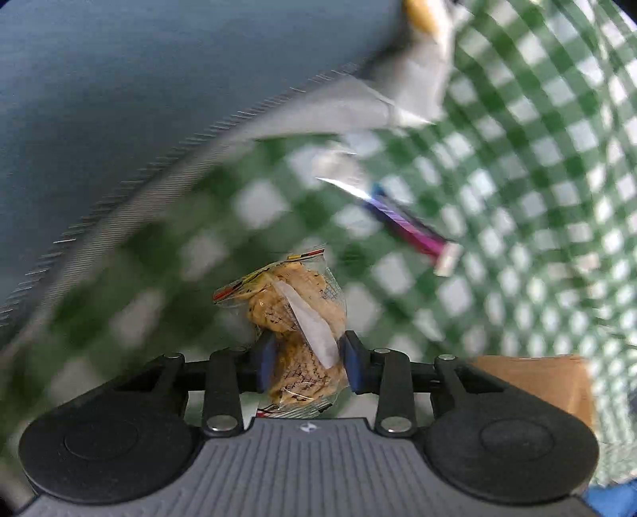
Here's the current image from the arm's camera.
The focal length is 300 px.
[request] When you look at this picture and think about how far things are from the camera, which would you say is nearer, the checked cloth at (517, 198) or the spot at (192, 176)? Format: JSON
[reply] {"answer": "spot at (192, 176)"}
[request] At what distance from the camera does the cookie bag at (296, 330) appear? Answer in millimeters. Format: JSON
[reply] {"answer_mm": 143}
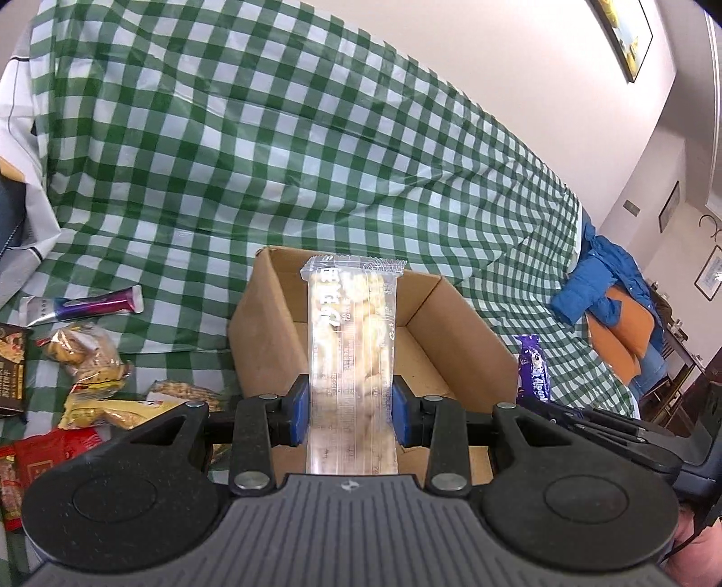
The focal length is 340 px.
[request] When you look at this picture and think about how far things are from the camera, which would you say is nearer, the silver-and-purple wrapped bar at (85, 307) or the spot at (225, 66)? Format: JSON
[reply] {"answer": "silver-and-purple wrapped bar at (85, 307)"}
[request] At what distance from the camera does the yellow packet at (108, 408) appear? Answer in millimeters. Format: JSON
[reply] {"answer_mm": 204}
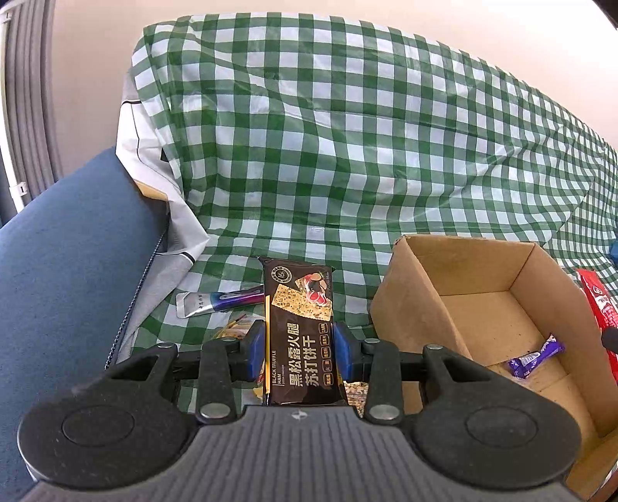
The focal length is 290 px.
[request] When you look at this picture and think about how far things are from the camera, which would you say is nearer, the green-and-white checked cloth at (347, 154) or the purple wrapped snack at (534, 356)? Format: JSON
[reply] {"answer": "purple wrapped snack"}
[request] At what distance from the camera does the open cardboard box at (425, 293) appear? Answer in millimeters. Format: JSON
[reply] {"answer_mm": 258}
